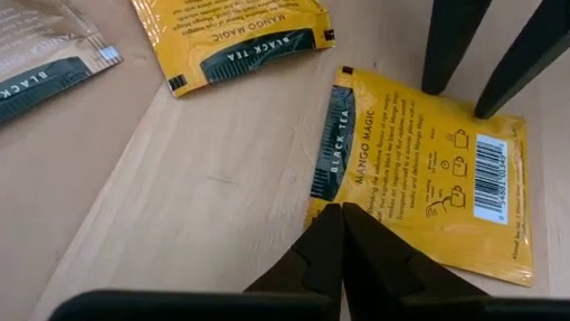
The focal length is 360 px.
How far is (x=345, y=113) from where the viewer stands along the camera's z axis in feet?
0.386

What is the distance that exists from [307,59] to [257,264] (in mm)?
71

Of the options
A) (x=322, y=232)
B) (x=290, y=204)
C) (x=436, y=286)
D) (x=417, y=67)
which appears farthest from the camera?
(x=417, y=67)

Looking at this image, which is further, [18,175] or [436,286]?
[18,175]

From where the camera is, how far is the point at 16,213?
0.090 meters

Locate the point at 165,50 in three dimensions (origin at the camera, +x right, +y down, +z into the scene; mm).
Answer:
(-36, -33, 111)

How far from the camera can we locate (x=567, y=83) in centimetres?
14.2

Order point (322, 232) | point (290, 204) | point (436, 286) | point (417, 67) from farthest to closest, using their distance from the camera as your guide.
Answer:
point (417, 67), point (290, 204), point (322, 232), point (436, 286)

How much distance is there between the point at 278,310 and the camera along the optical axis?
34mm

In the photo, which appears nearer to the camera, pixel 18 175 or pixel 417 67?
pixel 18 175

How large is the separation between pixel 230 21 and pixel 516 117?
0.108 meters

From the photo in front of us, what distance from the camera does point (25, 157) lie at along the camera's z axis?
0.313ft

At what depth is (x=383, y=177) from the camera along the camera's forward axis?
0.110 meters

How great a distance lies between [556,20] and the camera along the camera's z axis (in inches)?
3.93

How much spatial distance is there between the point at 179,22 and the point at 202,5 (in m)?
0.011

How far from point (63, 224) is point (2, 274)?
0.052ft

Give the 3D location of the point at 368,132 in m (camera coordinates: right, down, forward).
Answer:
(0.027, -0.009, 0.116)

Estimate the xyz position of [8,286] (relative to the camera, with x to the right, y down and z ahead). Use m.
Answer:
(-0.062, 0.029, 0.084)

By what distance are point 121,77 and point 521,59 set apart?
12.3cm

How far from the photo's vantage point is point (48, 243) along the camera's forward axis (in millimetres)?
87

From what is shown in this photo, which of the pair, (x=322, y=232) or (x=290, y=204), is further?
(x=290, y=204)

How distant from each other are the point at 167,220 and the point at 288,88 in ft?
0.185

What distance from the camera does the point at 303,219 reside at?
102mm
